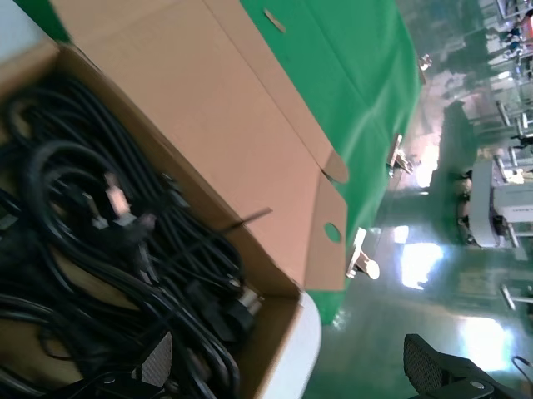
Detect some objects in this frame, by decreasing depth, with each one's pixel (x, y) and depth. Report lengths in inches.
1. white machine: [496, 204]; 119.4 in
2. green cloth: [353, 63]; 19.4 in
3. cardboard box: [195, 84]; 9.9 in

